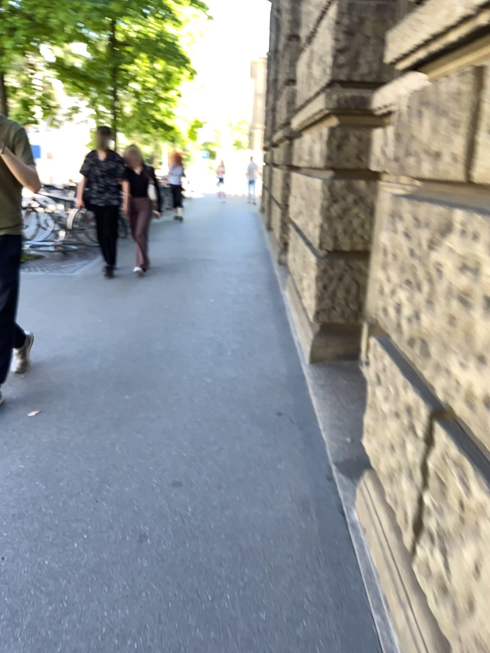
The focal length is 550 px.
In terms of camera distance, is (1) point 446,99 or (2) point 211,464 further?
(2) point 211,464

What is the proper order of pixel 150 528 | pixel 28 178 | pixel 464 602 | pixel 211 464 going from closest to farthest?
1. pixel 464 602
2. pixel 150 528
3. pixel 211 464
4. pixel 28 178

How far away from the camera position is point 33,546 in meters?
2.03

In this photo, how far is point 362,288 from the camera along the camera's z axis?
364cm

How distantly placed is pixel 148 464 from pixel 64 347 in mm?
1878

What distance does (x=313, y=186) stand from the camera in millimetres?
4477

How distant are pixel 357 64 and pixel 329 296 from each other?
1447mm

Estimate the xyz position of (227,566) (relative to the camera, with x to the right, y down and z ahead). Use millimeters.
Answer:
(-67, 850, 1929)

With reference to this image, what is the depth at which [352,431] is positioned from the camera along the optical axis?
288cm

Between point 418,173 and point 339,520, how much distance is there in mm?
1373

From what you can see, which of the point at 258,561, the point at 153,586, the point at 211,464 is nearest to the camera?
the point at 153,586

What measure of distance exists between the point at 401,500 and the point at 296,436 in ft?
4.05

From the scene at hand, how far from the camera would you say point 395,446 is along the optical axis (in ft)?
5.51

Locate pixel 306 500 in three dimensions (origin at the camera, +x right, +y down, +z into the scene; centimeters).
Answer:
(25, 74, 231)

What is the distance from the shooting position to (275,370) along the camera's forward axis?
12.3 ft

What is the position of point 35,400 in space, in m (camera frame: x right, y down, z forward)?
(-1.24, 0.45, 3.23)

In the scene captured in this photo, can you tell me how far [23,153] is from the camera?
2994 millimetres

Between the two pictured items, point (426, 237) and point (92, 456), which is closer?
point (426, 237)

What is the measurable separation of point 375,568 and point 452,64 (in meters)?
1.59

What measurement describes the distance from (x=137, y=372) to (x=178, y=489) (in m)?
1.42

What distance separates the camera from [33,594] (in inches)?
70.9

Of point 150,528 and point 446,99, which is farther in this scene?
point 150,528

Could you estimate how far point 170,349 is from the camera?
13.5ft
